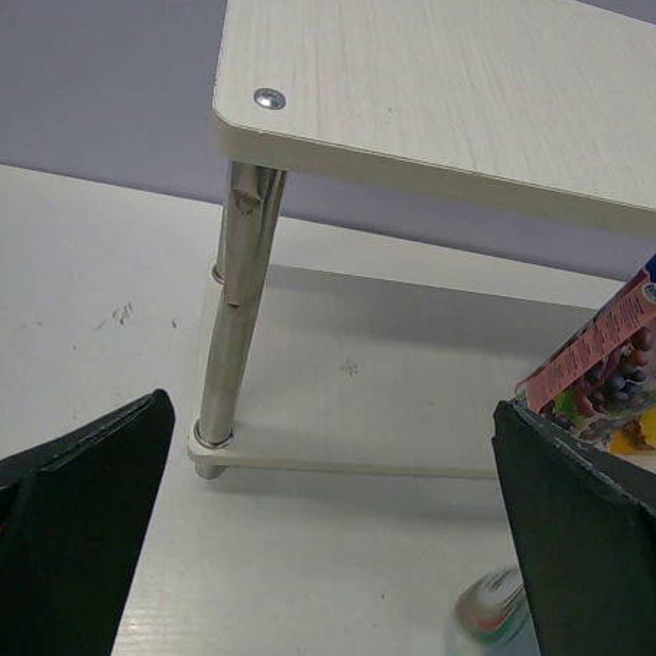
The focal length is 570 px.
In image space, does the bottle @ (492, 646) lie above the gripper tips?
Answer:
no
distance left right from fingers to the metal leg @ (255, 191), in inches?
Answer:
left 1.4in
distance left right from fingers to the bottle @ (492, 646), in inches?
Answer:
right 4.7in
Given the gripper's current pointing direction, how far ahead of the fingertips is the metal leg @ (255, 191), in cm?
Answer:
11.6cm
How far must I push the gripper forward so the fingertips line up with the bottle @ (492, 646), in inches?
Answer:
0.8in
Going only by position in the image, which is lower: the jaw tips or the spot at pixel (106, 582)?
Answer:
the spot at pixel (106, 582)
